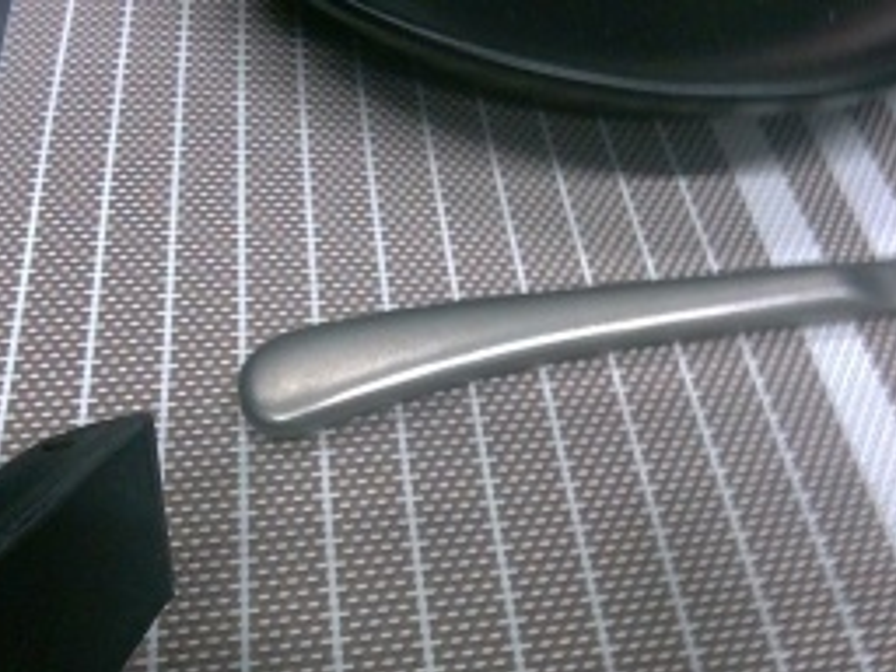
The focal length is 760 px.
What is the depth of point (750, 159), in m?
0.163
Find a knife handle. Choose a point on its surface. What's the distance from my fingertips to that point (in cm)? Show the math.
Where the fingertips would meet: at (533, 470), depth ≈ 11.4 cm
Knife handle: at (330, 372), depth ≈ 12.9 cm
Ahead = object depth - fingertip depth = 12.9 - 11.4 = 1.5 cm
Right of the fingertips ≈ -3.3 cm
Down from the fingertips ≈ -1.6 cm
Total distance = sqrt(ahead^2 + right^2 + down^2) = sqrt(1.5^2 + (-3.3)^2 + (-1.6)^2) = 4.0 cm
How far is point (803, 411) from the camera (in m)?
0.133
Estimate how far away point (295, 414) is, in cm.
12.4
